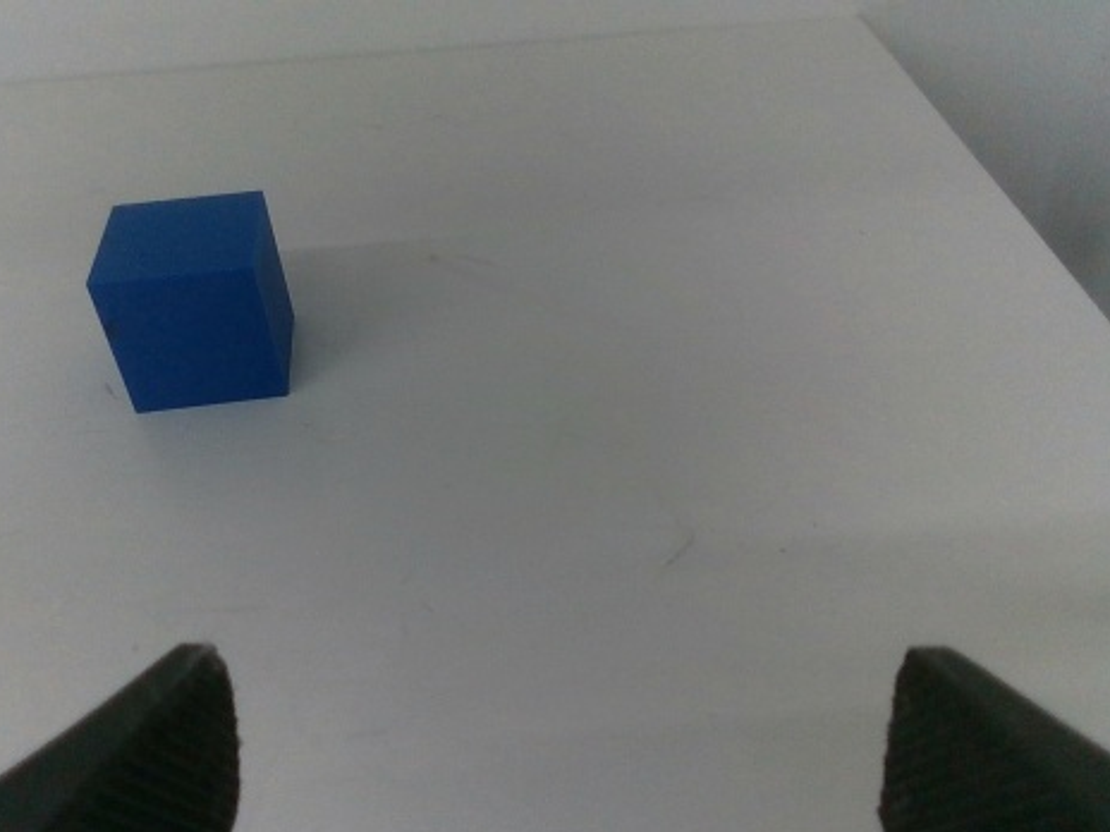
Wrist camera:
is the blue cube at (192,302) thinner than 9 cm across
Yep.
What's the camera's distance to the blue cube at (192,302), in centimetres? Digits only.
34.1
